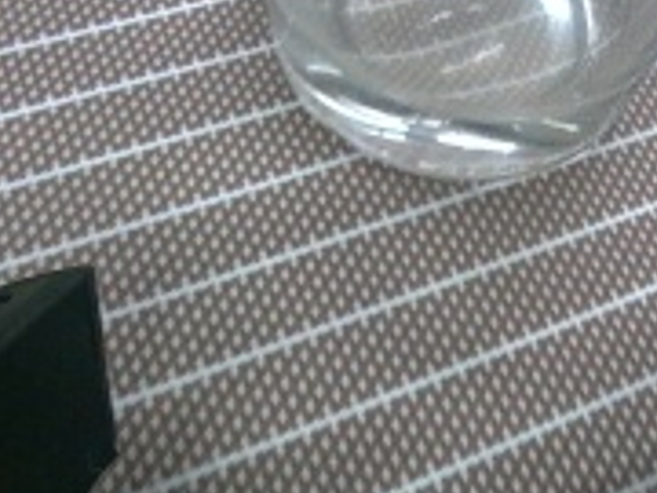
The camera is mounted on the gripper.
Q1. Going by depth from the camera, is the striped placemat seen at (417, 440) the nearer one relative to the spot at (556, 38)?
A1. Yes

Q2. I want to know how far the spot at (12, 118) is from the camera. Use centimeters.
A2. 13.2 cm.

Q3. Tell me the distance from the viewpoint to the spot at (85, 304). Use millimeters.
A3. It's roughly 85 mm from the lens.

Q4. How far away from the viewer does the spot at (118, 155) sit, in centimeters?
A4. Looks like 12.9 cm.

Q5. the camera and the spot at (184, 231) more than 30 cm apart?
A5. No

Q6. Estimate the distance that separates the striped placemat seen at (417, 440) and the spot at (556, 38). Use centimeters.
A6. Best guess: 7.4 cm.

